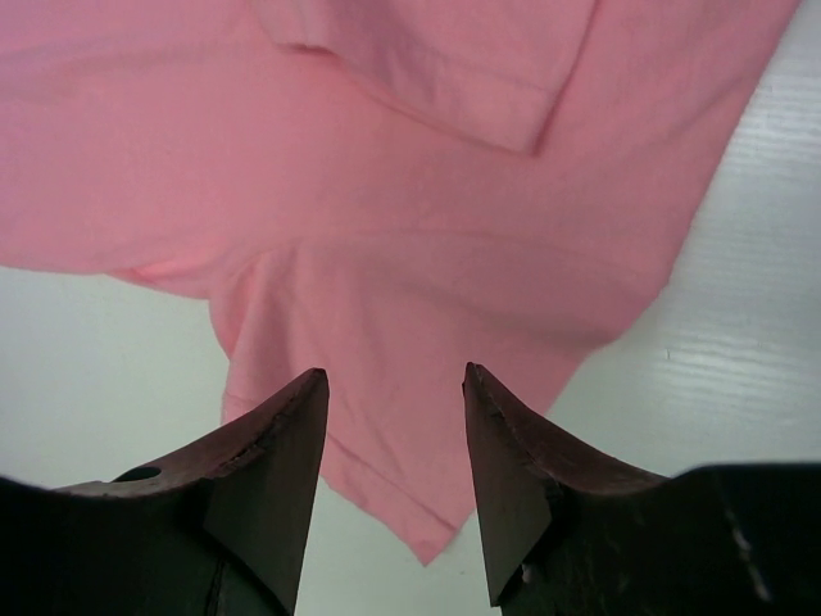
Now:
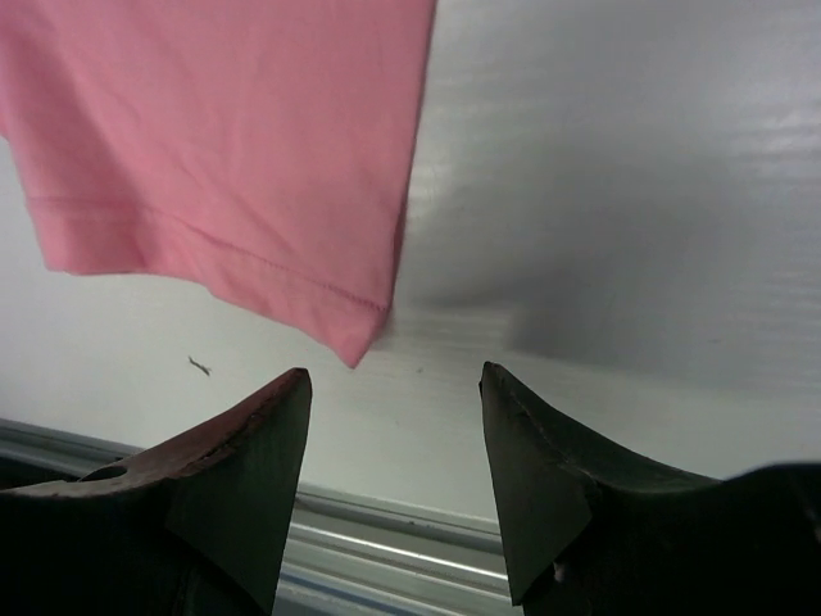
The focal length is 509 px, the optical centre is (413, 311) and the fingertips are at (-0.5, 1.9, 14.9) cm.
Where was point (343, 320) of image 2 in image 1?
[423, 529]
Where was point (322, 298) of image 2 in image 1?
[413, 511]
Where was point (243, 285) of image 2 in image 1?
[354, 484]
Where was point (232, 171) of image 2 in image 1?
[385, 419]
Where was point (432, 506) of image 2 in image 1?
out of view
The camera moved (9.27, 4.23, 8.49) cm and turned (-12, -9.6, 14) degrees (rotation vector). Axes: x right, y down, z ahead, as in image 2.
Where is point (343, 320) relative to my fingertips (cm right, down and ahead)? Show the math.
In image 1: (423, 529)
Lens distortion: small
Without the rotation = (423, 529) rotated by (12, 9.6, -14) degrees = (544, 398)
Shift in x = 544 - 343 = 201 px
Pixels from centre = 544 - 413 = 131 px
Depth = (focal length * move right - pixels from centre * move ahead) / shift = (509 * 9.27 - 131 * 8.49) / 201 = (4718.43 - 1112.19) / 201 = 3606.24 / 201 = 17.9 cm
Right of the camera = (x - centre x) * depth / focal length = (343 - 413) * 17.9 / 509 = -2.5 cm
Down from the camera = (y - centre y) * depth / focal length = (320 - 311) * 17.9 / 509 = 0.3 cm
Offset = (right, down, depth) - fingertips = (-2.5, 0.3, 17.9) - (-0.5, 1.9, 14.9) = (-2.0, -1.6, 3.0) cm
Between the fingers? no
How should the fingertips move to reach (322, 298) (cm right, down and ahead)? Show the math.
In image 1: (413, 511)
Lens distortion: small
Without the rotation = (413, 511) rotated by (12, 9.6, -14) degrees = (530, 383)
Shift in x = 530 - 322 = 208 px
Pixels from centre = 530 - 413 = 117 px
Depth = (focal length * move right - pixels from centre * move ahead) / shift = (509 * 9.27 - 117 * 8.49) / 208 = (4718.43 - 993.33) / 208 = 3725.1 / 208 = 17.9 cm
Right of the camera = (x - centre x) * depth / focal length = (322 - 413) * 17.9 / 509 = -3.2 cm
Down from the camera = (y - centre y) * depth / focal length = (298 - 311) * 17.9 / 509 = -0.5 cm
Offset = (right, down, depth) - fingertips = (-3.2, -0.5, 17.9) - (-0.5, 1.9, 14.9) = (-2.7, -2.4, 3.0) cm
Between the fingers? no
